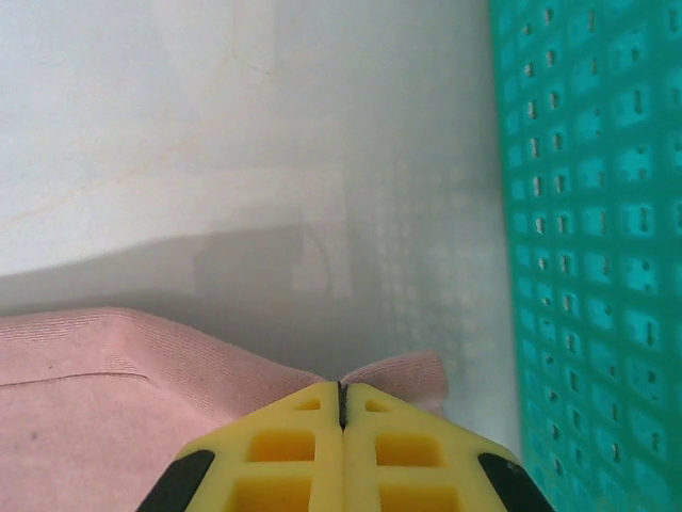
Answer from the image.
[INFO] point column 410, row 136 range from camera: 15 cm
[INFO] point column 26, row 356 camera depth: 12 cm
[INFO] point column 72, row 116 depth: 12 cm
